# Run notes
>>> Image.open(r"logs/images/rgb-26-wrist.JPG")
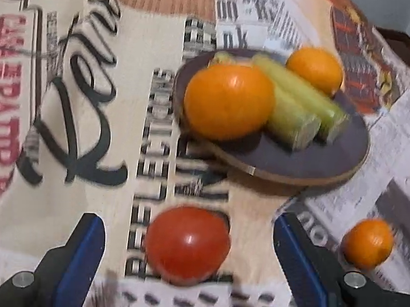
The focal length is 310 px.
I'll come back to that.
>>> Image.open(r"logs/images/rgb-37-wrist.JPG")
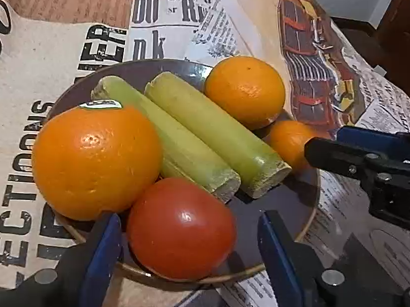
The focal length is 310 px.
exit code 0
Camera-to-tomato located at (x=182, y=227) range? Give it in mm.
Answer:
122 mm
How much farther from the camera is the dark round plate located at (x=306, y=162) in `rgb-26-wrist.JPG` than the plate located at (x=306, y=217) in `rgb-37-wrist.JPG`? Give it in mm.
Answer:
65 mm
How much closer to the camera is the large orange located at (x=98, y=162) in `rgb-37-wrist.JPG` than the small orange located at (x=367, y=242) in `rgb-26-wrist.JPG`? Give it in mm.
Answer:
55 mm
